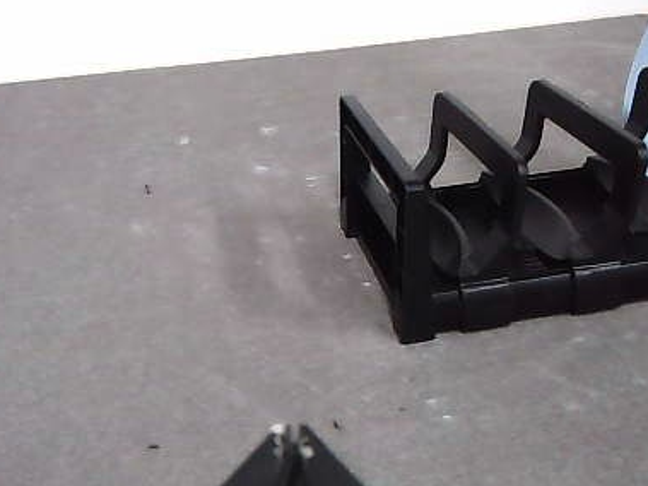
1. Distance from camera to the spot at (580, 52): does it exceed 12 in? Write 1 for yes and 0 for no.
1
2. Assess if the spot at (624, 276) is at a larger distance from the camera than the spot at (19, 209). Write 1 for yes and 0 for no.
0
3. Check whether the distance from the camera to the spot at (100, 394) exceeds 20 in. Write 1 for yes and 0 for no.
0
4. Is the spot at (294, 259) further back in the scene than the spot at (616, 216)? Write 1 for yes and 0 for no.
1
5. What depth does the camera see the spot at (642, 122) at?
17.8 in
